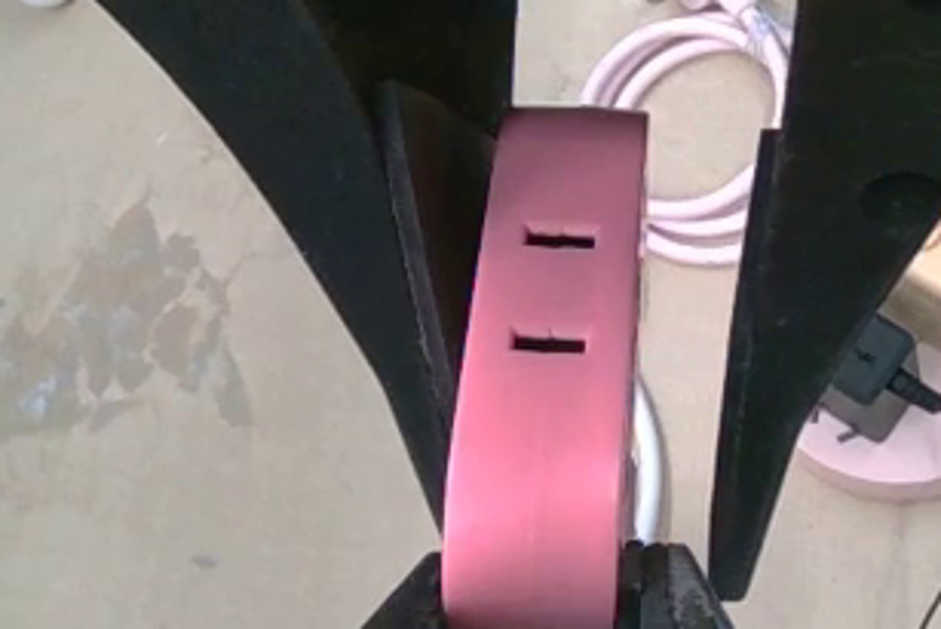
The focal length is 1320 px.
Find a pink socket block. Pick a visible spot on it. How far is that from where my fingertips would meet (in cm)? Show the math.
Where the fingertips would meet: pixel (562, 566), depth ≈ 14.8 cm
Pink socket block: pixel (534, 507), depth ≈ 12.4 cm
Forward = object depth − fingertip depth = 12.4 − 14.8 = -2.4 cm
Right of the fingertips ≈ -0.1 cm
Down from the fingertips ≈ -0.9 cm
Distance = √(forward² + right² + down²) = √((-2.4)² + (-0.1)² + (-0.9)²) = 2.6 cm
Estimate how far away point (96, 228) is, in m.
0.559
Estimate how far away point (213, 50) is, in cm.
10.7
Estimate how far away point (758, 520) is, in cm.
15.6
